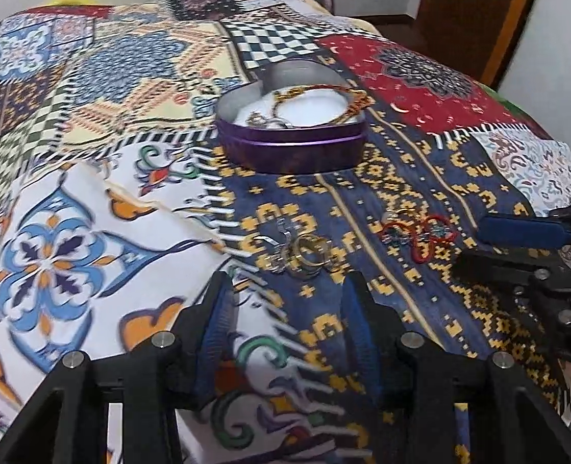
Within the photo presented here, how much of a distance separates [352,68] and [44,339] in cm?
31.3

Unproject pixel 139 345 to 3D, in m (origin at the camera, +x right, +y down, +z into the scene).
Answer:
(-0.041, 0.033, 0.079)

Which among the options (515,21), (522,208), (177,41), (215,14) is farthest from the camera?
(515,21)

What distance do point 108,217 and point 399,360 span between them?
156mm

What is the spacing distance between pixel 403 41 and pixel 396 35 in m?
0.076

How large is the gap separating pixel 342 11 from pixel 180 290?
1.947 m

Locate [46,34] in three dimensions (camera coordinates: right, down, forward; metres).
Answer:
(-0.429, -0.333, 0.346)

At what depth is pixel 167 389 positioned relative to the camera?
0.067 meters

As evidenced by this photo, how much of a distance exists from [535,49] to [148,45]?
1.178 metres

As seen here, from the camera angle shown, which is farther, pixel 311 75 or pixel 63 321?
pixel 311 75

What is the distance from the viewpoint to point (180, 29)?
0.289m

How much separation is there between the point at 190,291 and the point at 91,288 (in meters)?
0.045

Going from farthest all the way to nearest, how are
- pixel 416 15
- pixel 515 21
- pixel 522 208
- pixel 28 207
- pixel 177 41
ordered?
pixel 416 15 → pixel 515 21 → pixel 177 41 → pixel 522 208 → pixel 28 207

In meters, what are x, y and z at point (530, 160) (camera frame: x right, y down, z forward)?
(0.197, -0.052, 0.190)

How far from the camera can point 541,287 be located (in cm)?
9.5

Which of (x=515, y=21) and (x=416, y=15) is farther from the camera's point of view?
(x=416, y=15)

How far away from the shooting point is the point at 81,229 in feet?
0.455

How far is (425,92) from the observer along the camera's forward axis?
24.4cm

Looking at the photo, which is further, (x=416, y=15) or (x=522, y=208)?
(x=416, y=15)

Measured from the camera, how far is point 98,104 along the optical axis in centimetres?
22.3

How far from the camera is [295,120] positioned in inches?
7.82

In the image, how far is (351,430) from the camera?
9.7 centimetres

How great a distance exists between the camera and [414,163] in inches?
7.59
